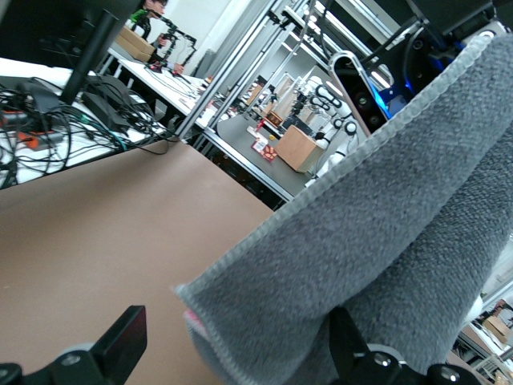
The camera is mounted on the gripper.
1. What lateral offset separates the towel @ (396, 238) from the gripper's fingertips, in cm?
right 7 cm
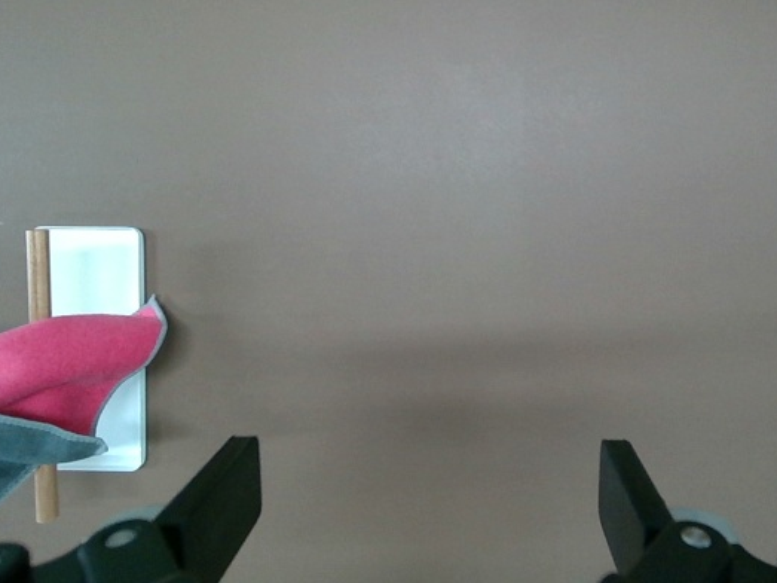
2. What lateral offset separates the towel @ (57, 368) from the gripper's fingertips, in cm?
left 32 cm
